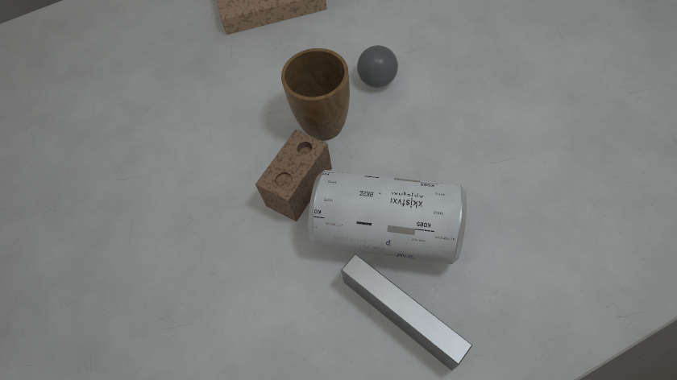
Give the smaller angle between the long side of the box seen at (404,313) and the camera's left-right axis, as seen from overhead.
41 deg
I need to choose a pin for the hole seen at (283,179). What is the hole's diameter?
0.6 inches
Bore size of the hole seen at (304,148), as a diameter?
0.5 inches
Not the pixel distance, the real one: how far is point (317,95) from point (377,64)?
2.7 inches
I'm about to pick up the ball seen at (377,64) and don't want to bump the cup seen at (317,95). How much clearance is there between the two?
1.2 inches
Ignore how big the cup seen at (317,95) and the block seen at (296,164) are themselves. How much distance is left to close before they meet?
0.5 inches
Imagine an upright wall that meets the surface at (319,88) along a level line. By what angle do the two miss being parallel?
9 deg
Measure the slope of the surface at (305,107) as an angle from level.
89 deg
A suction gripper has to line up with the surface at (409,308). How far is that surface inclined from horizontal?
0 deg
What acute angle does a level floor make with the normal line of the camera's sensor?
62 deg
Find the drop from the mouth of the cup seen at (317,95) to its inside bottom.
3.0 inches
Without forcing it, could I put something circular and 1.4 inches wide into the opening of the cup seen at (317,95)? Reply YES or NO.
YES
